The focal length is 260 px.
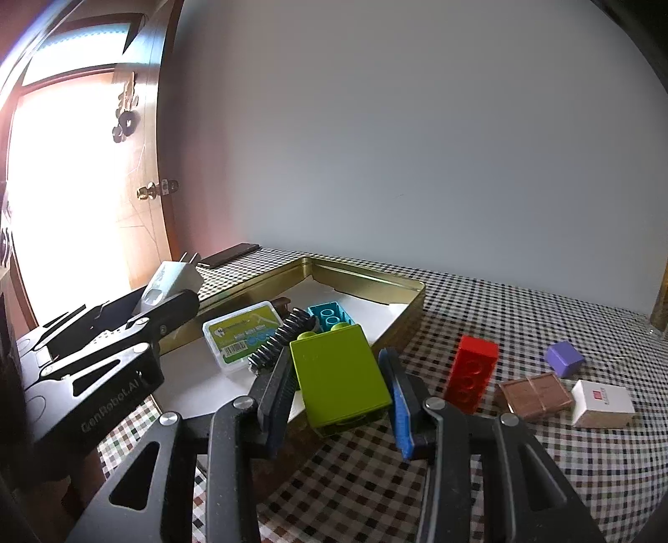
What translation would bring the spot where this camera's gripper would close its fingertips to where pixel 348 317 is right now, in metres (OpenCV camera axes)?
(0.010, -0.008, 0.102)

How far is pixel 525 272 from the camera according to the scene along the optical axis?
1.208 feet

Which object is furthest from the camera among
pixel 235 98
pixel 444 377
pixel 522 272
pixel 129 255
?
pixel 129 255

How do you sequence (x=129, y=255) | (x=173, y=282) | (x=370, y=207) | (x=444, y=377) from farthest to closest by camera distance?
(x=129, y=255), (x=370, y=207), (x=444, y=377), (x=173, y=282)

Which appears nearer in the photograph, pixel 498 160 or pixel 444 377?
pixel 444 377

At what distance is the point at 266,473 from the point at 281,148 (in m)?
0.60

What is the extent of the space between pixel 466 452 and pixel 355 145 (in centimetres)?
50.7

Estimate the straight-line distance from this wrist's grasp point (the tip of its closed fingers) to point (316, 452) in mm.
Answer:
85

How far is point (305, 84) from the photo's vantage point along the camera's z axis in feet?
1.42

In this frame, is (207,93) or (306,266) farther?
(207,93)

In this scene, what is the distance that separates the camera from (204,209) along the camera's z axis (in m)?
0.75

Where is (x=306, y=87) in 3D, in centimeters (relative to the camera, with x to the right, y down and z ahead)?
(-6.5, -43.7, 43.6)

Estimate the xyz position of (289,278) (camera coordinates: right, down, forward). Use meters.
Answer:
(-0.068, -0.012, 0.370)

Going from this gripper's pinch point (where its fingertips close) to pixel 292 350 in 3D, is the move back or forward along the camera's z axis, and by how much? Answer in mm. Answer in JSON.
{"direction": "back", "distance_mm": 31}

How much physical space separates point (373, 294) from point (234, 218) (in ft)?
1.77

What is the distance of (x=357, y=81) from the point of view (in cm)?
38.2

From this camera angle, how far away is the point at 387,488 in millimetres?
124

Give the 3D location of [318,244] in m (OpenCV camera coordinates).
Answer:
(-0.040, -0.097, 0.576)

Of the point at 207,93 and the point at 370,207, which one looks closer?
the point at 370,207

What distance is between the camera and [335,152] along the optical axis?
471 millimetres

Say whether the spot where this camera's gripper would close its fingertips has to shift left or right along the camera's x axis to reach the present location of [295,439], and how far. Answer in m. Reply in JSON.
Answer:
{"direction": "left", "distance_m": 0.025}

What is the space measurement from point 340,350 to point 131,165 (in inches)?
45.62

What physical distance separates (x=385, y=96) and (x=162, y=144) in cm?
71.7

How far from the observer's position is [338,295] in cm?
36.0

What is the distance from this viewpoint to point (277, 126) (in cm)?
51.0

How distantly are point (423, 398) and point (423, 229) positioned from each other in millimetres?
418

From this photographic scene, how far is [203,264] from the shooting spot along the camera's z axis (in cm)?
51.5
